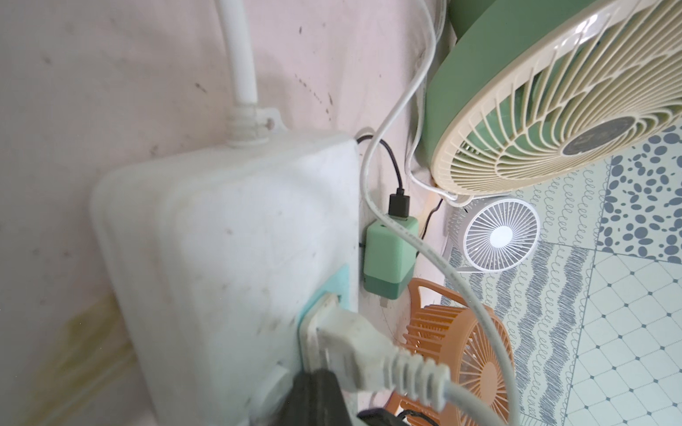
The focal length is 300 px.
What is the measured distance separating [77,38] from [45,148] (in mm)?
20

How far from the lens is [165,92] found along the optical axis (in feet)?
0.218

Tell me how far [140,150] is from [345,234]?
0.068 m

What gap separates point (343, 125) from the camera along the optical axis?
142 millimetres

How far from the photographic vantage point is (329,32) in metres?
0.120

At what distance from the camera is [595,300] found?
576 mm

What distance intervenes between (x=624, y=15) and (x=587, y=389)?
64.8 cm

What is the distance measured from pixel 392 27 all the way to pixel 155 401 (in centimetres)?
19.8

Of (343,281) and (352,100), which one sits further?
(352,100)

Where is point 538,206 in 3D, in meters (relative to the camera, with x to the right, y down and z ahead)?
(0.396, -0.011, 0.633)

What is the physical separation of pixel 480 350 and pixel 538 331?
0.433 meters

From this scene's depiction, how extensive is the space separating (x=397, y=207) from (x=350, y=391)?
130mm

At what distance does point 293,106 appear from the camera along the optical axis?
0.108 m

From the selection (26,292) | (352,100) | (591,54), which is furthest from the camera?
(591,54)

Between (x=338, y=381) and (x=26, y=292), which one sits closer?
(x=26, y=292)

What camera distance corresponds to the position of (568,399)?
578 millimetres

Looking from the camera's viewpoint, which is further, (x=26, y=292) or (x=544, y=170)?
(x=544, y=170)

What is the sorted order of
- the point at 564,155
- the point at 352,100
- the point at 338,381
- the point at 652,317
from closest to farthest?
the point at 338,381 → the point at 352,100 → the point at 564,155 → the point at 652,317

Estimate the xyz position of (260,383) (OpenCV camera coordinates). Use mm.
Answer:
(-21, 42, 75)

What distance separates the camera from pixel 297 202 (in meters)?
0.079

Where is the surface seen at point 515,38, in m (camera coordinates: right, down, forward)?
(0.095, -0.090, 0.174)

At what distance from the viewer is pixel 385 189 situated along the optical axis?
212 millimetres

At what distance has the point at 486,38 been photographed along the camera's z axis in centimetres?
18.9
